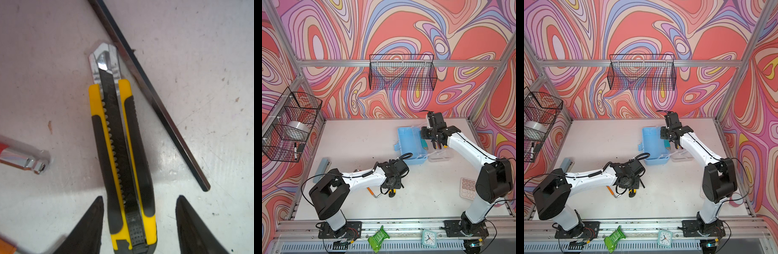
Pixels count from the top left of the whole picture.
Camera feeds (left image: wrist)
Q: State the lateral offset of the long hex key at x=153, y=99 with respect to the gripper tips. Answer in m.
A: To be in line with the long hex key at x=153, y=99, the fingertips should slide 0.012 meters right.
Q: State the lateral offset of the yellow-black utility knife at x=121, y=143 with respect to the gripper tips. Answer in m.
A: To be in line with the yellow-black utility knife at x=121, y=143, the fingertips should slide 0.012 meters left.
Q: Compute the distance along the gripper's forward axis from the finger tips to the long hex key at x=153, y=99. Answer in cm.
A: The along-axis distance from the fingertips to the long hex key at x=153, y=99 works out to 3.8 centimeters.
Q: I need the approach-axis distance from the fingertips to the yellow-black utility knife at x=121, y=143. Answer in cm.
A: In the pointing direction, the distance still to close between the jaws and the yellow-black utility knife at x=121, y=143 is 2.5 centimeters.
